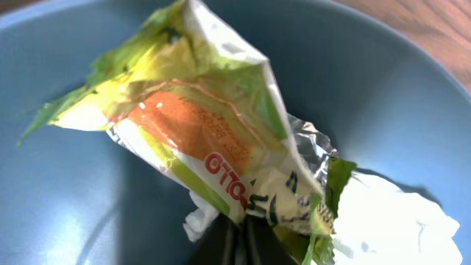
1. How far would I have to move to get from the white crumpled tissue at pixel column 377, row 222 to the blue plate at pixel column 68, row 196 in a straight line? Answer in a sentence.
Between the white crumpled tissue at pixel column 377, row 222 and the blue plate at pixel column 68, row 196, the distance is 137 millimetres.
